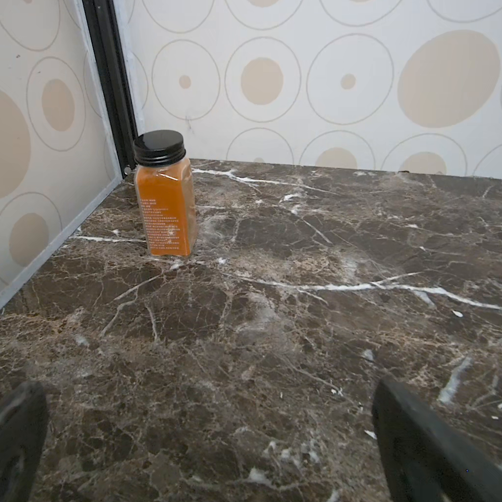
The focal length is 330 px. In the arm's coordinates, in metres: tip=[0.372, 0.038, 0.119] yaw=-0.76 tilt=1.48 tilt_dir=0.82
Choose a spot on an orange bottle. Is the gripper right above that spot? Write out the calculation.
Orange bottle: pixel (166, 204)
Spot straight below the gripper: below the image
Gap right in the image ≈ -0.039 m
Gap up in the image ≈ 0.191 m
Image right, in the arm's axes = (cos(yaw), sin(yaw)) = (cos(-0.76), sin(-0.76)) = (0.725, -0.689)
Image up, in the arm's axes = (-sin(yaw), cos(yaw)) = (0.689, 0.725)
Move = gap right × image right + gap up × image up = -0.039 × (0.725, -0.689) + 0.191 × (0.689, 0.725) = (0.103, 0.165) m
Goal = tip + move = (0.372, 0.038) + (0.103, 0.165) = (0.475, 0.203) m
Distance to move = √(0.103² + 0.165²) = 0.195 m
Lined up (within 0.02 m)? 0.195 ≥ 0.02, so no
